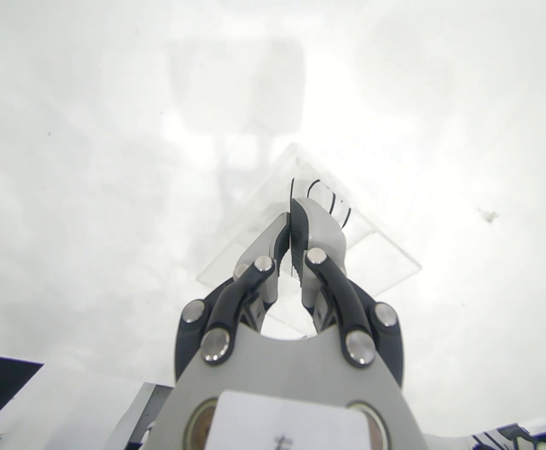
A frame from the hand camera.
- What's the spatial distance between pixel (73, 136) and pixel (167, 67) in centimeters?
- around 7.2 cm
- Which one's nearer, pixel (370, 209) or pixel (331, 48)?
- pixel (331, 48)
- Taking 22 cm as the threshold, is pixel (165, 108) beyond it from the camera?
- no
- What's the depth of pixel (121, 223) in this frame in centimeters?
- around 14.0 cm
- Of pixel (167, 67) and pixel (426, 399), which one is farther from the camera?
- pixel (426, 399)
